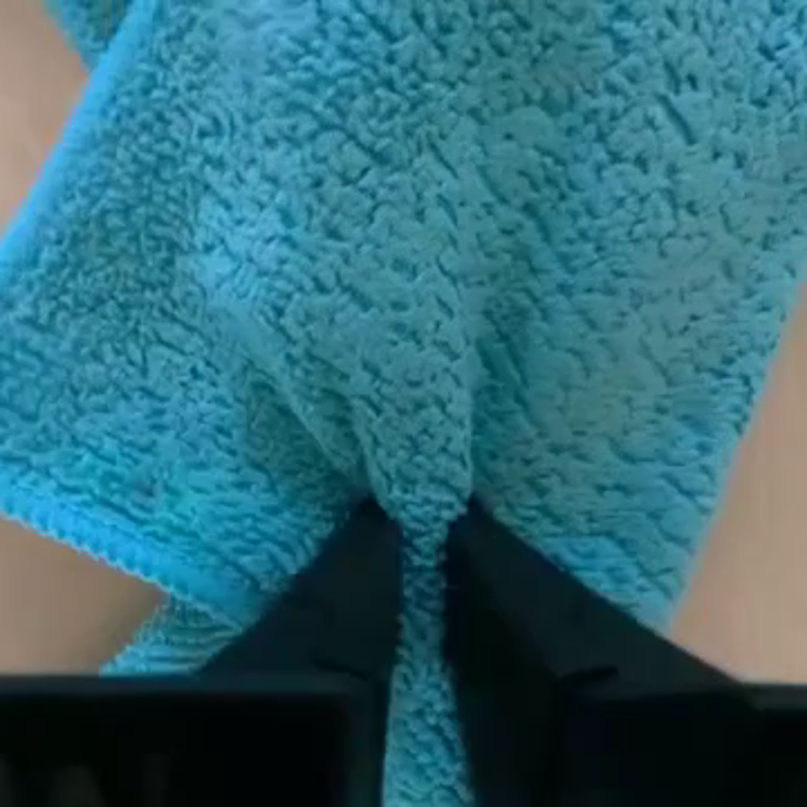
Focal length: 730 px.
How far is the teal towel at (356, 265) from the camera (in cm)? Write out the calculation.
True span ≈ 9.6 cm
Edge pixels: (64, 135), (739, 436)
Span in the image = sqrt((739 - 64)^2 + (436 - 135)^2) = 739 px
Depth = focal length * true span / span in the image = 730 * 9.6 / 739 = 9.5 cm
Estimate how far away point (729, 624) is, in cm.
10.5
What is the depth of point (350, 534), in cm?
9.0
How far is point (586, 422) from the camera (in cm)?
9.7
